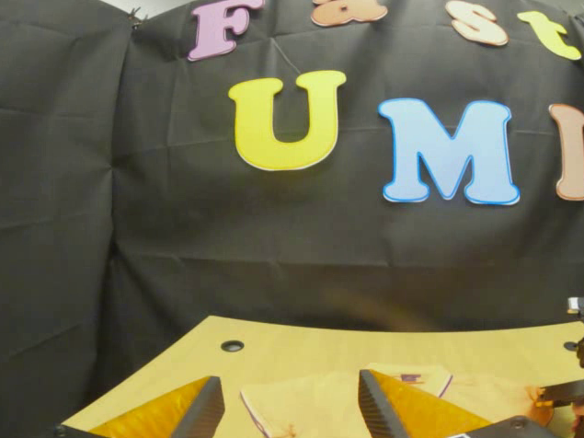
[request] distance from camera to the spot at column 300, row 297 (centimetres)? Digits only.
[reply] 81.0
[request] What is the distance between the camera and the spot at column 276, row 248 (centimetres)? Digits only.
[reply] 83.6
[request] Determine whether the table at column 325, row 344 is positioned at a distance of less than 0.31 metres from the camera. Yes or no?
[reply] no
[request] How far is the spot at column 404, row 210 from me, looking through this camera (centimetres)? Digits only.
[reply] 73.5
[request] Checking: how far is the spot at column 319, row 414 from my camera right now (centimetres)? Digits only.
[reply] 38.8
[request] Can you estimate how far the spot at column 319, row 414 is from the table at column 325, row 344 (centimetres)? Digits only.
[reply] 27.1
